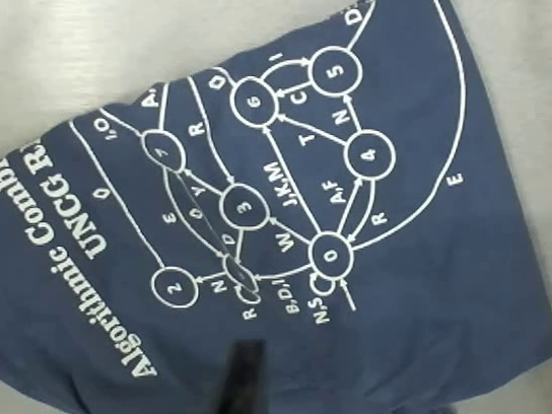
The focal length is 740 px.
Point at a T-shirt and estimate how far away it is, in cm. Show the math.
Pixel: (277, 203)
Opposite edges: (26, 394), (511, 177)
Size in pixels = sqrt((511 - 26)^2 + (394 - 177)^2) = 531 px
Real size: about 31.9 cm
Distance = focal length * real size / size in pixels = 740 * 31.9 / 531 = 44.5 cm
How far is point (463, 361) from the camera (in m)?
0.446
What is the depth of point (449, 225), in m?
0.414
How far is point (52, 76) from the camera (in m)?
0.406
